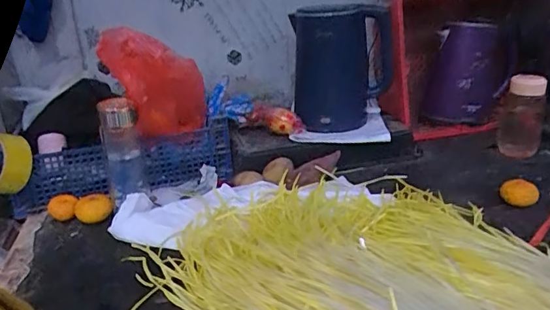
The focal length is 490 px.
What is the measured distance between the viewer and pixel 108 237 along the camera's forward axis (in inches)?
29.74

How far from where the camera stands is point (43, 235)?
2.572 ft

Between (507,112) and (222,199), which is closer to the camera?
(222,199)

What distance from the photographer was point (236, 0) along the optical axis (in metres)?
1.061

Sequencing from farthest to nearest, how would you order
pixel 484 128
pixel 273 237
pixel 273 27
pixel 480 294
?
pixel 273 27
pixel 484 128
pixel 273 237
pixel 480 294

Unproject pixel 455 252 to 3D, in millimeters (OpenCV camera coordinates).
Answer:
(207, 112, 557)

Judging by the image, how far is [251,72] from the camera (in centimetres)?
115.4

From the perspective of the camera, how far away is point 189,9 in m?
1.115

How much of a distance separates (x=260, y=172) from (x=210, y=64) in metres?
0.374

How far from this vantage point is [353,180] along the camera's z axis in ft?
2.964

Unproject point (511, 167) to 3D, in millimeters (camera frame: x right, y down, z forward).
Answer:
(452, 24, 928)

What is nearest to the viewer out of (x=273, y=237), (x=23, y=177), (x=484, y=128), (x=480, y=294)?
(x=480, y=294)

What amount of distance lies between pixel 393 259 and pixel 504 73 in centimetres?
66.8

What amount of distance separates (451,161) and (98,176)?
683 mm

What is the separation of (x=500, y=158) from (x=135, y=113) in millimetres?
692

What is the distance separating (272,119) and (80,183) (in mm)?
375

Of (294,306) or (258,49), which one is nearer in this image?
(294,306)

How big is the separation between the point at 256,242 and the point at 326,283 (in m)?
0.161

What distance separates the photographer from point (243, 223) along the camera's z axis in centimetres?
73.6

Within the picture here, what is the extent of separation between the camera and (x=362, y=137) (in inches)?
36.18

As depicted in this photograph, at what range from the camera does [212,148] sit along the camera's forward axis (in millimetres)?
893

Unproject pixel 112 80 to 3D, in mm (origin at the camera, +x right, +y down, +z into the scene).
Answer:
(-361, -166, 1075)

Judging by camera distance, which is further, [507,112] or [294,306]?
[507,112]
